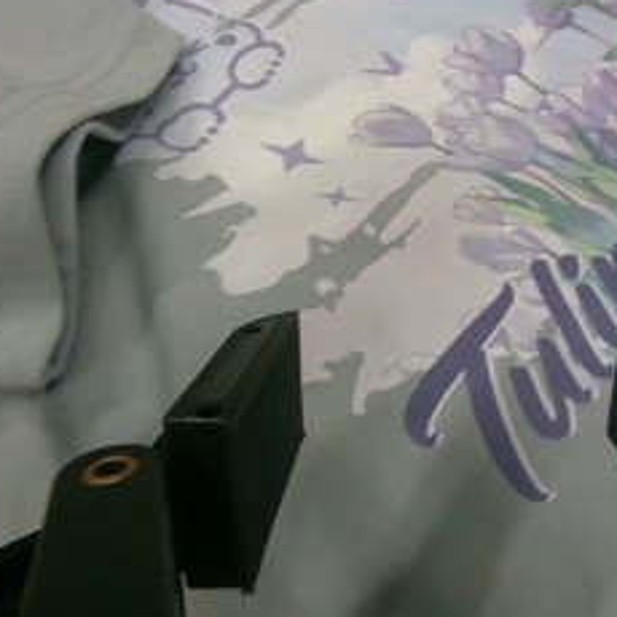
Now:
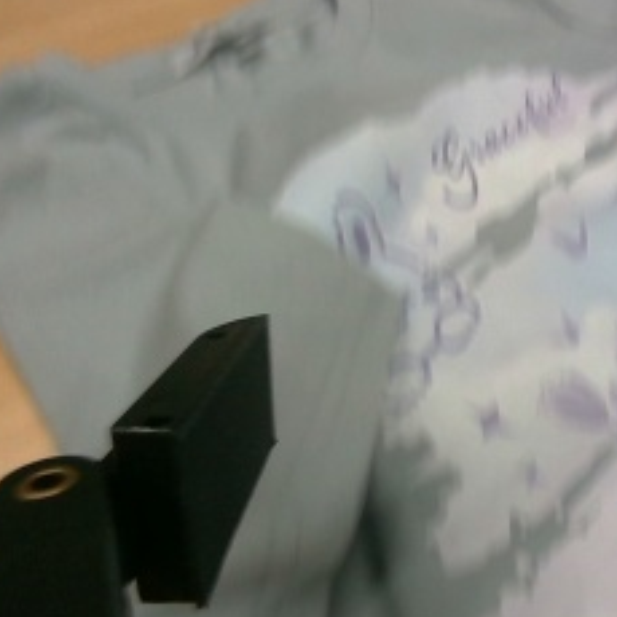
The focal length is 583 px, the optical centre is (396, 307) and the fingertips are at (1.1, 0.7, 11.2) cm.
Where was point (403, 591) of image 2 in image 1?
[173, 311]
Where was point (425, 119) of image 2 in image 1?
out of view
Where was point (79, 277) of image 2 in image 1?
out of view
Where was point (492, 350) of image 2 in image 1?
[296, 84]
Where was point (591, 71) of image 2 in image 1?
out of view
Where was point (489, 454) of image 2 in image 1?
[289, 183]
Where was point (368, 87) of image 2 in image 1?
out of view
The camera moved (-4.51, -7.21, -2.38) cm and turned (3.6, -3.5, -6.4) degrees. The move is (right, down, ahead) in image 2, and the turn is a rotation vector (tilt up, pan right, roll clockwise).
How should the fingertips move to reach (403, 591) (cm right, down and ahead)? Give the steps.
In image 1: (173, 311)
Lens distortion: small
With the camera's turn undone = (173, 311) rotated by (-3.6, 3.5, 6.4) degrees = (212, 325)
Disparity in y = 325 - 591 = -266 px
Pixels from centre = 325 - 307 = 18 px
Depth = (focal length · move down - pixels from centre · move ahead) / disparity = (583 · (-7.21) - 18 · (-2.38)) / (-266) = (-4203.43 - (-42.84)) / (-266) = -4160.59 / (-266) = 15.6 cm
Right of the camera = (x - centre x) · depth / focal length = (403 - 396) · 15.6 / 583 = 0.2 cm
Down from the camera = (y - centre y) · depth / focal length = (591 - 307) · 15.6 / 583 = 7.6 cm
From the fingertips = (right, down, depth) - fingertips = (0.2, 7.6, 15.6) - (1.1, 0.7, 11.2) = (-0.9, 6.9, 4.4) cm
Would closing now pinch that exact spot? no
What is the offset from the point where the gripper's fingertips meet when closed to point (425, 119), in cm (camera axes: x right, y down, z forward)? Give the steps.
In image 1: out of view, so can't triangulate
Estimated depth ≈ 23.7 cm
Right of the camera = (x - centre x) · depth / focal length = (425 - 396) · 23.7 / 583 = 1.2 cm
Down from the camera = (y - centre y) · depth / focal length = (119 - 307) · 23.7 / 583 = -7.6 cm
From the fingertips = (right, down, depth) - fingertips = (1.2, -7.6, 23.7) - (1.1, 0.7, 11.2) = (0.1, -8.3, 12.5) cm
Would closing now pinch that exact spot? no
